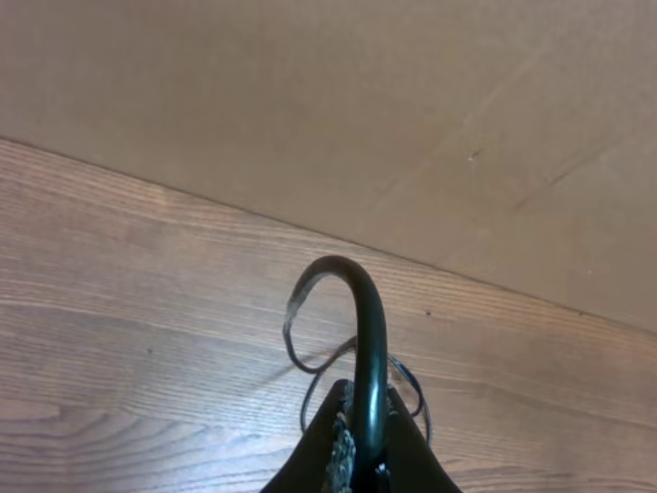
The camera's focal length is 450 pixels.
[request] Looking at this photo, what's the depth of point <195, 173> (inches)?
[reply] 21 inches
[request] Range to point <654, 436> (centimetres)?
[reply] 68 centimetres
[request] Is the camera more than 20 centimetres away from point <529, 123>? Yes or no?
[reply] yes
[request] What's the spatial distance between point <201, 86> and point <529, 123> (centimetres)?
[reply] 30 centimetres
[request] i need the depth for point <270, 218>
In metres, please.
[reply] 0.59 metres
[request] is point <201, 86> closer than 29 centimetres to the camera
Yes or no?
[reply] no
